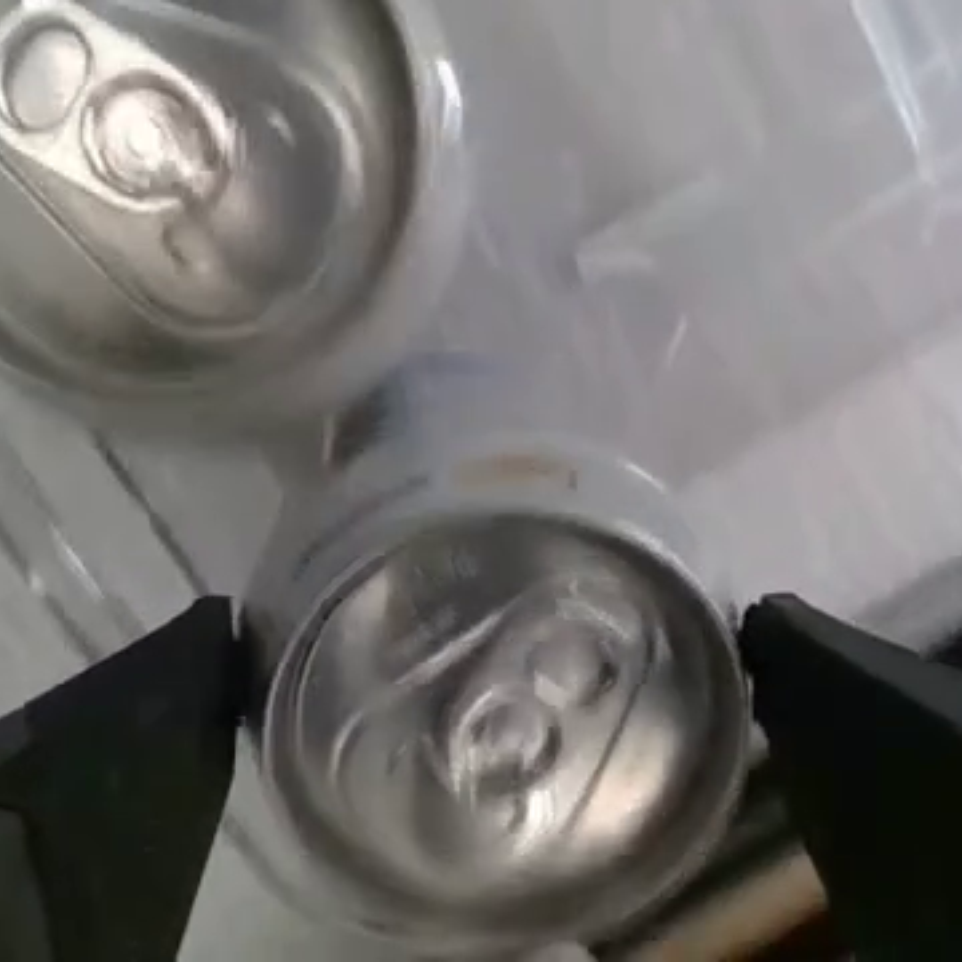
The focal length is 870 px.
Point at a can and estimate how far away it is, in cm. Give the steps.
Pixel: (503, 704)
Edges: (251, 712), (741, 674)
Size in the image = sqrt((741 - 251)^2 + (712 - 674)^2) = 491 px
Physical size: about 5.4 cm
Distance from the camera = focal length * physical size / size in the image = 870 * 5.4 / 491 = 9.6 cm
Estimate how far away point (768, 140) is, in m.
0.212
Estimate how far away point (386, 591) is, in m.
0.089
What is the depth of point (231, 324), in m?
0.087
